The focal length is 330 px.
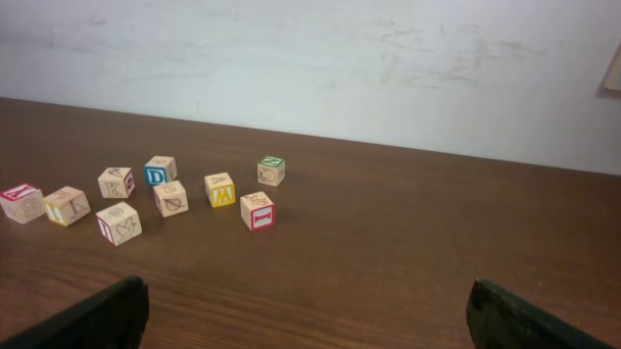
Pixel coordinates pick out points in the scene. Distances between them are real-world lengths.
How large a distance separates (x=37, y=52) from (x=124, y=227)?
57.5 centimetres

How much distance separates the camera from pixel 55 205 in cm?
35.3

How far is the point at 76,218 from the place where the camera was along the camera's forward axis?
0.37 meters

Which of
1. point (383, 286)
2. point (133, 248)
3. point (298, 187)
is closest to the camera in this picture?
point (383, 286)

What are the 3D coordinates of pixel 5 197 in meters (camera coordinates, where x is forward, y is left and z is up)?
(0.358, 0.336, -0.025)

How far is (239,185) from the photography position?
0.47 metres

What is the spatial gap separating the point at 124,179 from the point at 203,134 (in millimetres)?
222

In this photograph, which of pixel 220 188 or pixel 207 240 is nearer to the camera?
pixel 207 240

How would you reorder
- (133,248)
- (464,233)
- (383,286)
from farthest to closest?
(464,233) > (133,248) > (383,286)

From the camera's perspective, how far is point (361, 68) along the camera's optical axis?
1.859ft

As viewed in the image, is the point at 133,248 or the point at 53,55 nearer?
the point at 133,248

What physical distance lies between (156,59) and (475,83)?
576mm

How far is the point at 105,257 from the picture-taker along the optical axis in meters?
0.33

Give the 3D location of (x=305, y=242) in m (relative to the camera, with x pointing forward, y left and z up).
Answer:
(0.372, 0.005, -0.076)

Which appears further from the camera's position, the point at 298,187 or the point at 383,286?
the point at 298,187

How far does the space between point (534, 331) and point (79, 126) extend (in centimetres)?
73.7

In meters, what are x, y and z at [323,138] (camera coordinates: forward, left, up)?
(0.628, -0.024, 0.068)

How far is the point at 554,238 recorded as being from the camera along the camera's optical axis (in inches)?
15.89

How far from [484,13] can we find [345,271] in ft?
1.43

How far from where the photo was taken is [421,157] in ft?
1.91

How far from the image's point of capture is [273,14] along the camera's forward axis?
55.0 centimetres

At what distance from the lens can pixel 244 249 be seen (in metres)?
0.36

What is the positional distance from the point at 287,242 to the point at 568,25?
508mm
